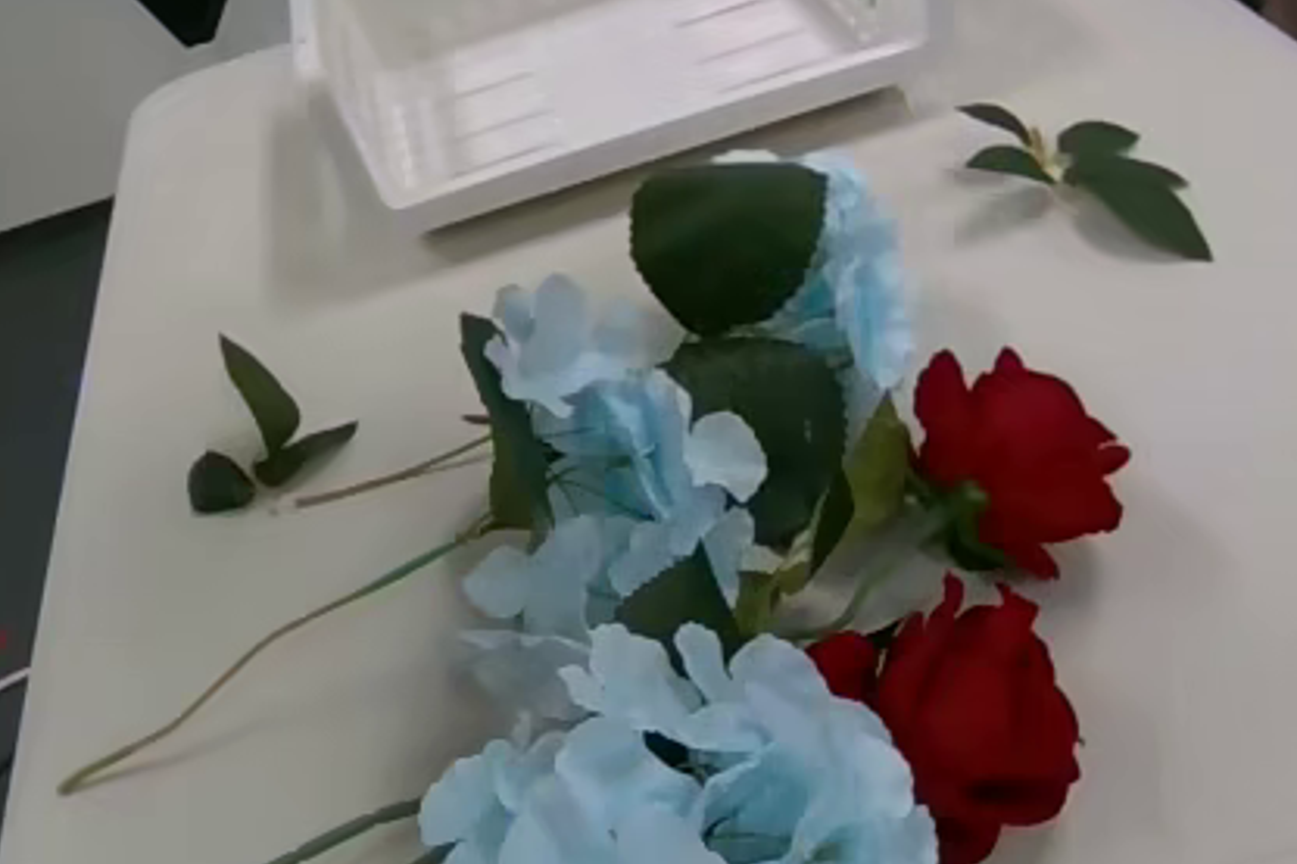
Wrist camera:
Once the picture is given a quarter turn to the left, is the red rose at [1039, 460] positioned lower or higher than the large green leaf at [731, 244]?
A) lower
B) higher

B) higher

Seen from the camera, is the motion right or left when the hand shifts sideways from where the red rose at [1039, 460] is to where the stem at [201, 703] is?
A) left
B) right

A) left

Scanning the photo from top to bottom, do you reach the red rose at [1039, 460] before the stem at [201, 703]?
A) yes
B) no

A) yes

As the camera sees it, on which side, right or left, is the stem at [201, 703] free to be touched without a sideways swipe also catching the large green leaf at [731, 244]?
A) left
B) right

A) left

